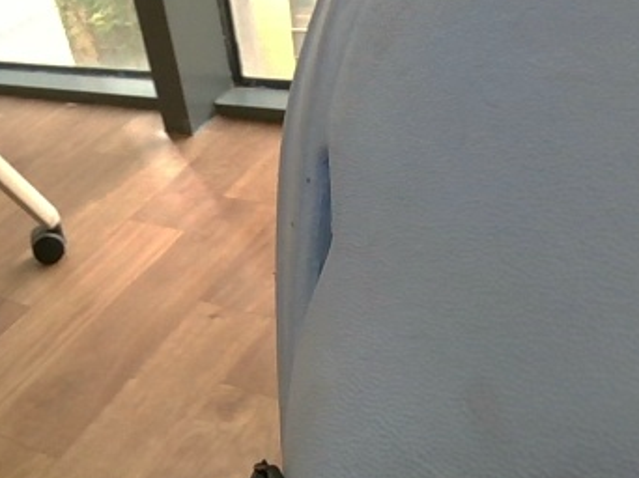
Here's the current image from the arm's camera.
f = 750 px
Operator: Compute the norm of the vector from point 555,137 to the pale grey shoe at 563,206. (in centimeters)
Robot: 1.1 cm.
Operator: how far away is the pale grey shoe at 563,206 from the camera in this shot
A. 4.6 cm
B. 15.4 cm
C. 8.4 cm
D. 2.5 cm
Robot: C
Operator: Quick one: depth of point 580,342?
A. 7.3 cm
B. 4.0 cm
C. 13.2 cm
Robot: A
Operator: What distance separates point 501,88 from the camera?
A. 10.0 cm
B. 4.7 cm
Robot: A
